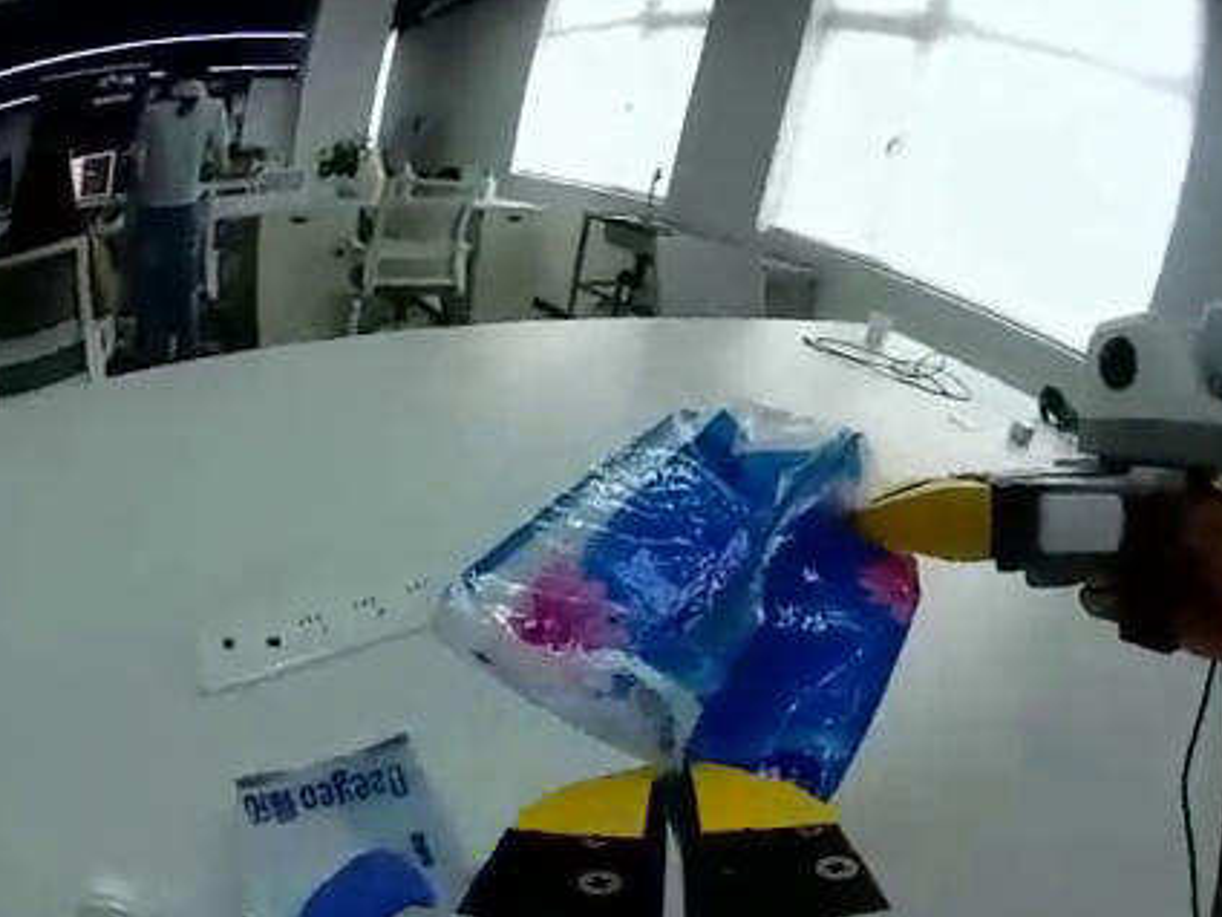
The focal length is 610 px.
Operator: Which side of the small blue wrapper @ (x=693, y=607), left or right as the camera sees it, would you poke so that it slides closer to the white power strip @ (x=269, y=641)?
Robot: right
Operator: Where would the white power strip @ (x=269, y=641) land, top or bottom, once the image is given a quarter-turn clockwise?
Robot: top
